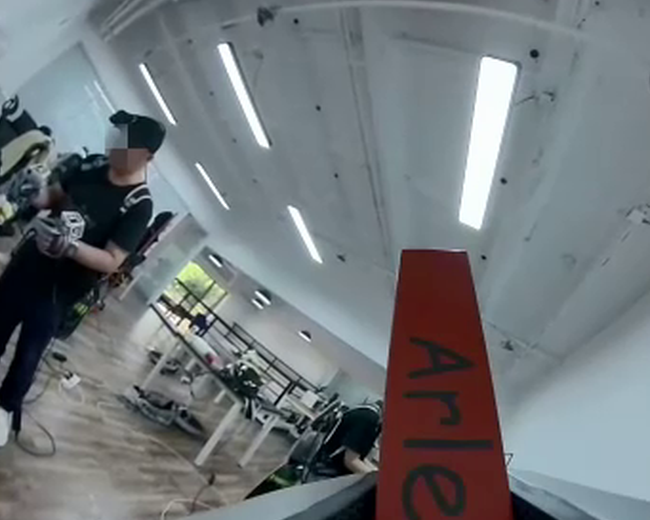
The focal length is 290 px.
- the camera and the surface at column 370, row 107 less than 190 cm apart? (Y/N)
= N
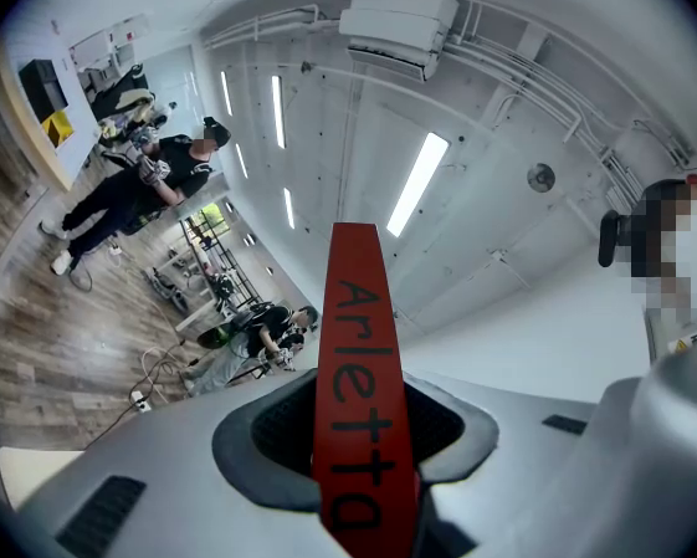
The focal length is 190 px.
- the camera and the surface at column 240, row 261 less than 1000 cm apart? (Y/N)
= Y
